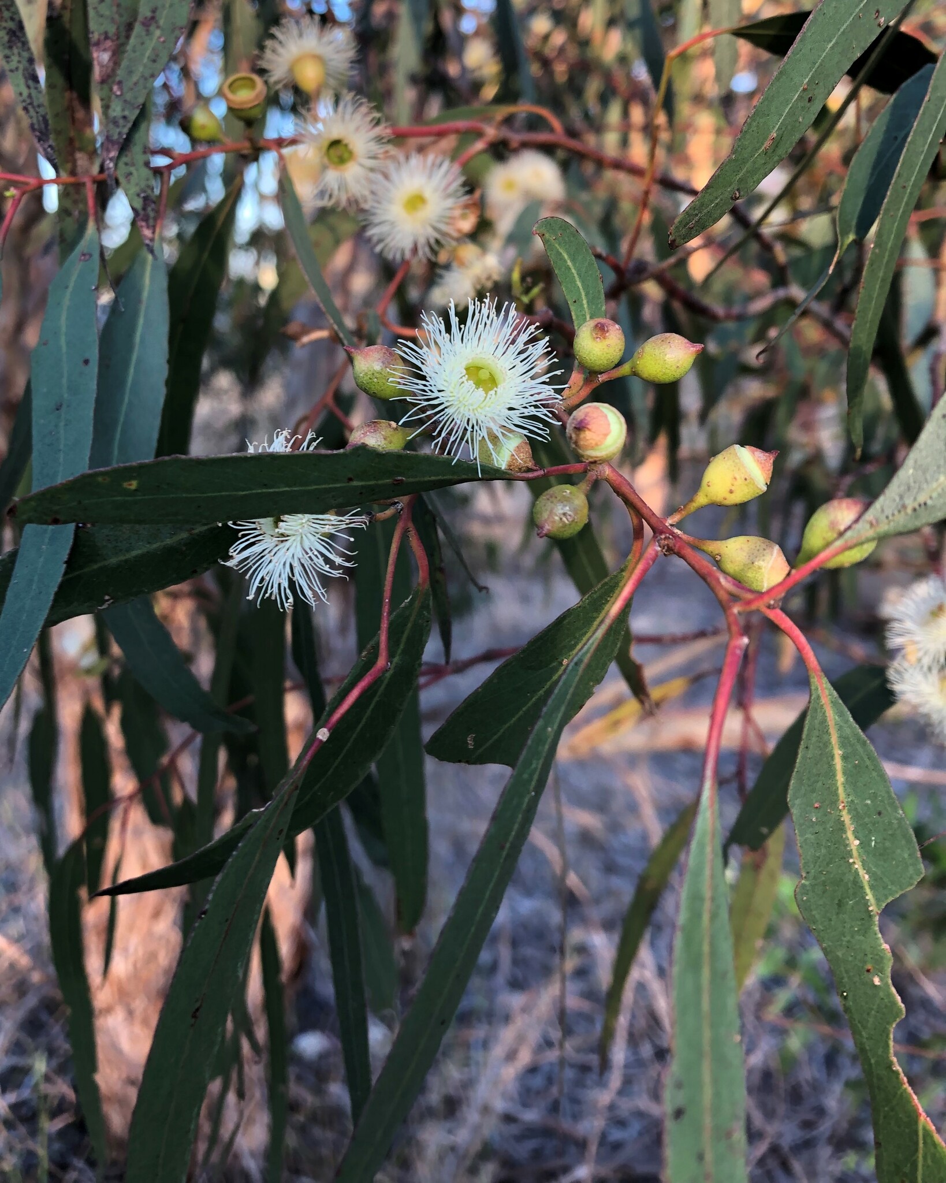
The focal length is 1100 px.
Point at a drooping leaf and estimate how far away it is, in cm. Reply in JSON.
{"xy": [241, 486], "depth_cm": 14.0}
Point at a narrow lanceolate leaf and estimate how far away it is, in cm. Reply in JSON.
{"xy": [473, 905], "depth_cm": 14.3}
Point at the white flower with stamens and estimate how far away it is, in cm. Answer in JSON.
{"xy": [293, 545], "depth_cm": 17.9}
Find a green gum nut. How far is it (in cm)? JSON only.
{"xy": [749, 560], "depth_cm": 15.3}
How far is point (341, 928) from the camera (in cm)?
22.0
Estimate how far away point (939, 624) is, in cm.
22.9
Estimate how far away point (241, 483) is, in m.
0.14
